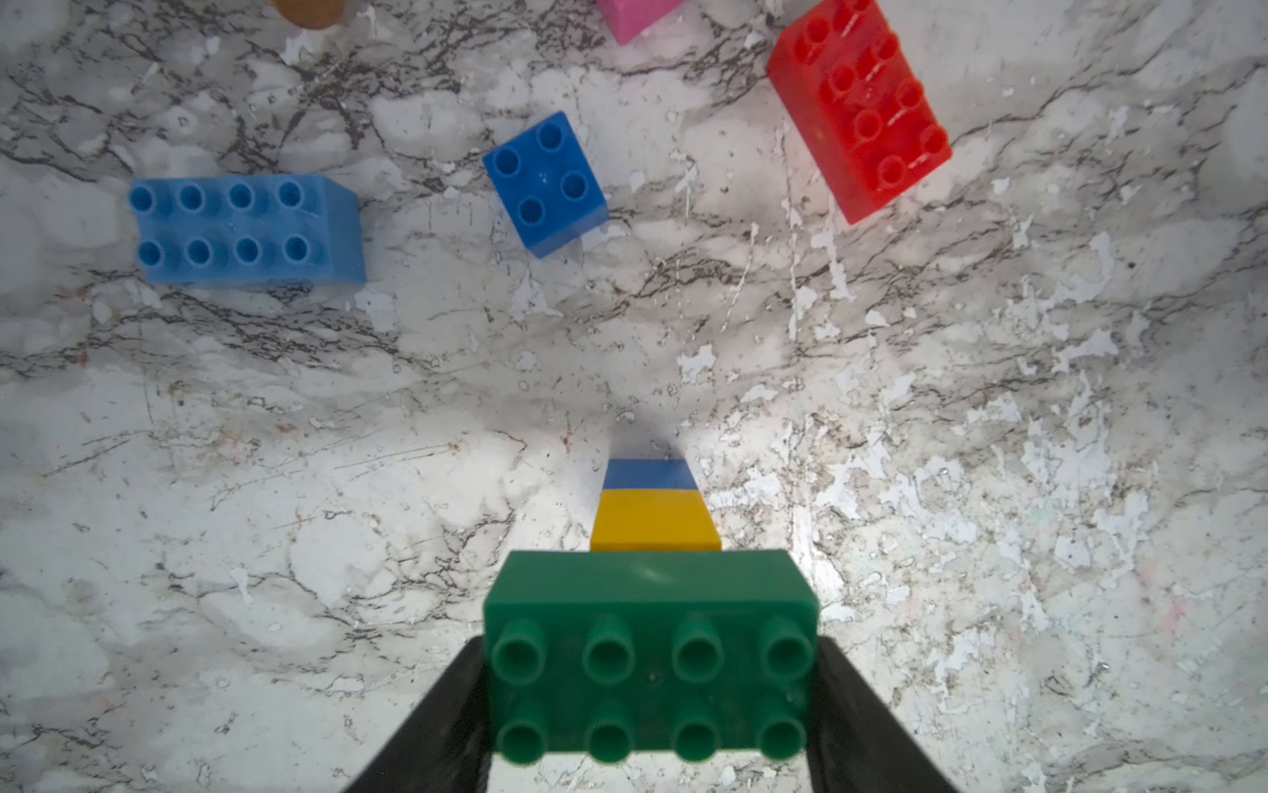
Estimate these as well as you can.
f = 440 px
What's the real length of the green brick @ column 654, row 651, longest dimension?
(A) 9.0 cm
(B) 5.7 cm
B
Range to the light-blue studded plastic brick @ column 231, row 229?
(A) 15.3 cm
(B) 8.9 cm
A
